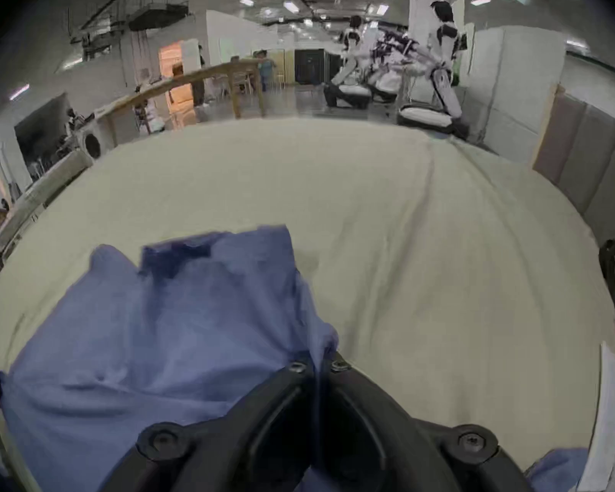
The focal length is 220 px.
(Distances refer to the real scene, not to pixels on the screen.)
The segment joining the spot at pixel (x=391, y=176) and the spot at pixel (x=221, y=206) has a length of 27.7 centimeters.
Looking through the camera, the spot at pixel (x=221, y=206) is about 29.4 centimeters away.
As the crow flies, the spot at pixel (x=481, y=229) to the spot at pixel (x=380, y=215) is 15.7 centimeters.
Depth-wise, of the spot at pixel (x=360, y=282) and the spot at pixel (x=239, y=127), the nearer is the spot at pixel (x=360, y=282).
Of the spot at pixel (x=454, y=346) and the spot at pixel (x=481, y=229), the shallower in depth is the spot at pixel (x=454, y=346).
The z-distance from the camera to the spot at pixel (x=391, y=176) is 34.4 centimeters.
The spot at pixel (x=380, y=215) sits 26.5 centimeters from the camera.
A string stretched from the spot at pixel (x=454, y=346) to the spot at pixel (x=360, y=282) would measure 10.5 centimeters.
